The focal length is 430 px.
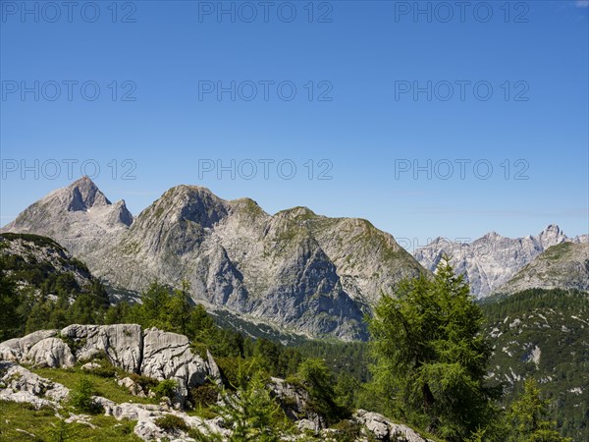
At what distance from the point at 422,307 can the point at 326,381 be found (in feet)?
47.6

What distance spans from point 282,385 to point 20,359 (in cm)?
2497

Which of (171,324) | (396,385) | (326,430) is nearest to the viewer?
(326,430)

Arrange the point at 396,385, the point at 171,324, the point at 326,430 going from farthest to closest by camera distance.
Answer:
the point at 171,324 → the point at 396,385 → the point at 326,430

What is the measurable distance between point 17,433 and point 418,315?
31219 mm

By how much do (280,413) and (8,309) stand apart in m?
56.2

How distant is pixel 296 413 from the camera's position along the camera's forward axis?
4119 cm

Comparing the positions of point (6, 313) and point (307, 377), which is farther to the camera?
point (6, 313)

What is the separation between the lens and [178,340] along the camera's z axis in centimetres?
4362

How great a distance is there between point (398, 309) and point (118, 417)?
24.8 meters

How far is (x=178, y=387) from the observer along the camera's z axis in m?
38.0

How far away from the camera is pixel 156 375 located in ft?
132

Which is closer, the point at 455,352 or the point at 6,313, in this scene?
the point at 455,352

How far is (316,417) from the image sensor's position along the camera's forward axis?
135 ft

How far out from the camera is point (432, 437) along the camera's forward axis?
1491 inches

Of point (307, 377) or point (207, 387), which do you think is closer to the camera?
point (207, 387)

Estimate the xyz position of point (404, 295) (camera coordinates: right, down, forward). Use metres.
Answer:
(10.81, 7.25, 42.47)

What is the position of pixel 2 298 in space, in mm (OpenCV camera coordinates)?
(-43081, 11368, 64000)

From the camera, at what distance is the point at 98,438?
26344 mm

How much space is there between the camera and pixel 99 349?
43188 millimetres

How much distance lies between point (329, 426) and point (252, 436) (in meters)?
26.2

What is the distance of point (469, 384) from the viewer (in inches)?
1439

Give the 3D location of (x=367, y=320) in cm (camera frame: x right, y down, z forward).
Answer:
(723, 985, 4288)
